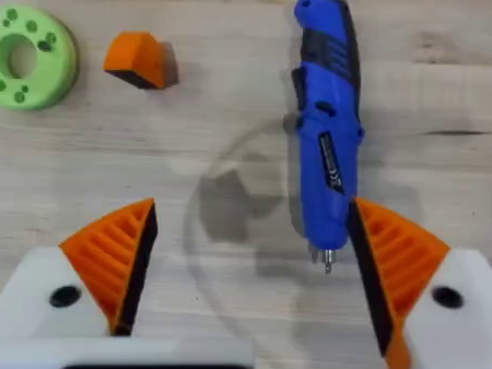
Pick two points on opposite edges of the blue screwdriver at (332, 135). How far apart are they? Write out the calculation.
Physical size ≈ 5.3 cm
Edges: (299, 137), (363, 134)
Size in pixels = √((363 − 299)² + (137 − 134)²) = 64 px
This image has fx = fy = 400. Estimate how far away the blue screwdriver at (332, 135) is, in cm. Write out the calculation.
Distance from the camera = focal length × physical size ÷ size in pixels = 400 × 5.3 ÷ 64 = 33.1 cm
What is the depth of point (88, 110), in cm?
35.9
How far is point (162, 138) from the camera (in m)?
0.359
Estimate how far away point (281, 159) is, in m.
0.356
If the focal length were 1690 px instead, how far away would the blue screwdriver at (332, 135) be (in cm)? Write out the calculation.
Distance from the camera = focal length × physical size ÷ size in pixels = 1690 × 5.3 ÷ 64 = 140.0 cm
